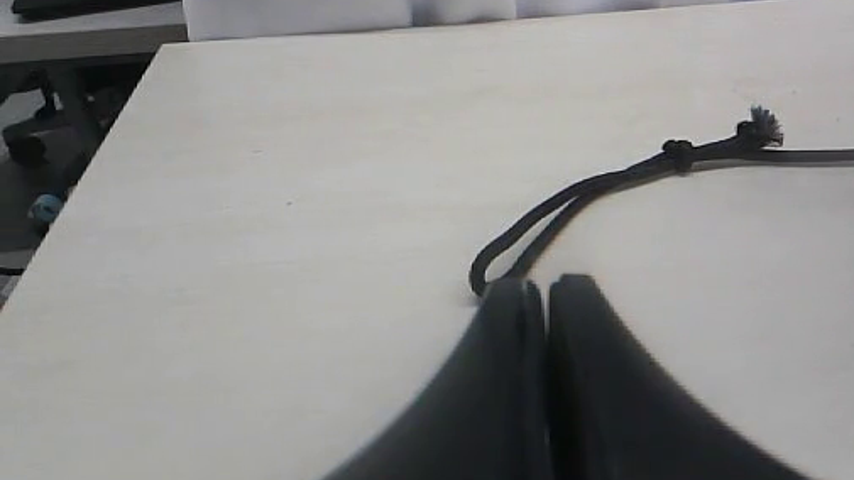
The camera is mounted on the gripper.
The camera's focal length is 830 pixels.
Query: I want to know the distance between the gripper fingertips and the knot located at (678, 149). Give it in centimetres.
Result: 38.3 cm
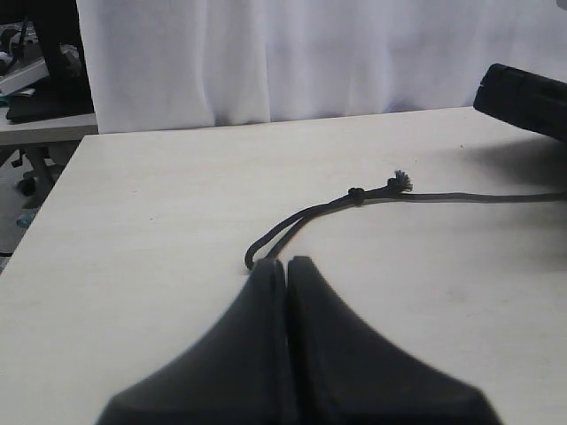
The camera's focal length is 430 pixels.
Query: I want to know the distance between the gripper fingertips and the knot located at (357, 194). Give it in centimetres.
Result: 37.9 cm
